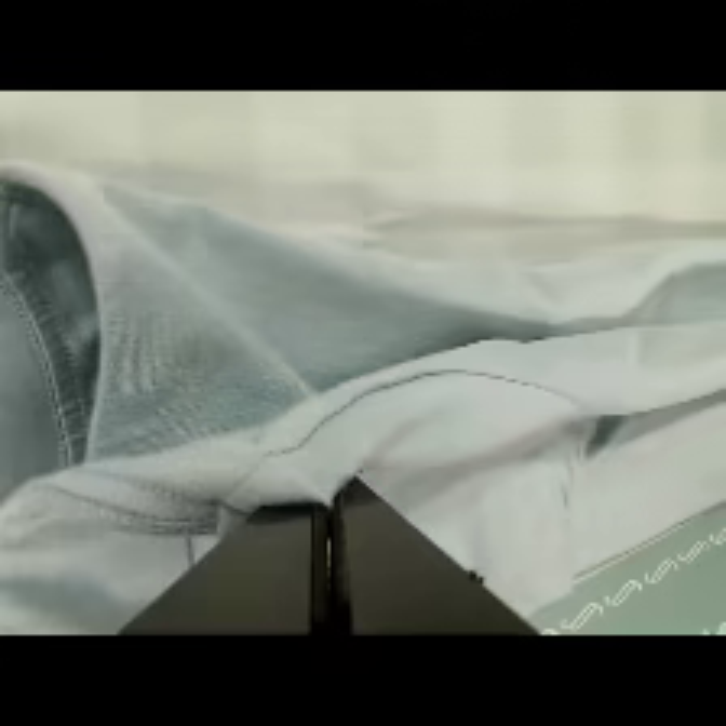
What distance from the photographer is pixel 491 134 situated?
0.303 metres

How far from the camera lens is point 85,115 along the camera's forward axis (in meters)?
0.213

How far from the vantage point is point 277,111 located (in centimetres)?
24.7

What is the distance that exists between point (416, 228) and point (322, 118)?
0.180ft

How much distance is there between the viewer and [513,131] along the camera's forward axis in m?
0.310

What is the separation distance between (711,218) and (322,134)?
240 mm

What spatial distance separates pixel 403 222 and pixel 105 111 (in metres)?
0.113

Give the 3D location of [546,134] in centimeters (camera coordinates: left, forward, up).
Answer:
(-8.6, 32.1, 10.0)

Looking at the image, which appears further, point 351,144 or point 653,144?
point 653,144

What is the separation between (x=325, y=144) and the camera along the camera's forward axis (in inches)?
10.19

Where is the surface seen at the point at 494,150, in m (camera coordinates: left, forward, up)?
(-0.061, 0.304, 0.088)

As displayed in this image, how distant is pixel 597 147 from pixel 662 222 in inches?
2.32

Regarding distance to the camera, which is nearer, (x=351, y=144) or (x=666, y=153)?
(x=351, y=144)

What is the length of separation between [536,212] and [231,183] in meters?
0.141

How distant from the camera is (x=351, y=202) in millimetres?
268

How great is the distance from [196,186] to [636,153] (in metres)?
0.224

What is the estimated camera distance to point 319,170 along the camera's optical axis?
258 mm

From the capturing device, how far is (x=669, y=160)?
0.373 metres

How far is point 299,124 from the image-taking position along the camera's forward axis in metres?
0.252

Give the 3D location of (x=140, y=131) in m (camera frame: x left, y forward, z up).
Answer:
(0.056, 0.223, 0.070)

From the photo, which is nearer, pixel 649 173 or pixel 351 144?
pixel 351 144
